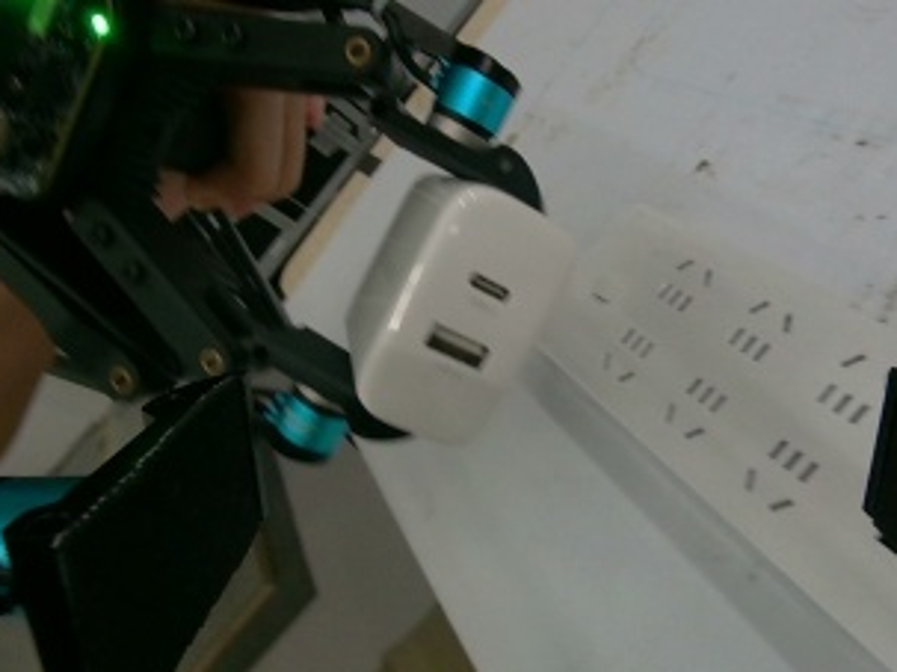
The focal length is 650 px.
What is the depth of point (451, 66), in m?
0.134
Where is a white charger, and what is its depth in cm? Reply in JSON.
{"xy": [466, 276], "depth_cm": 12.0}
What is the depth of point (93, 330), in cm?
14.0
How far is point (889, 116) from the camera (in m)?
0.280
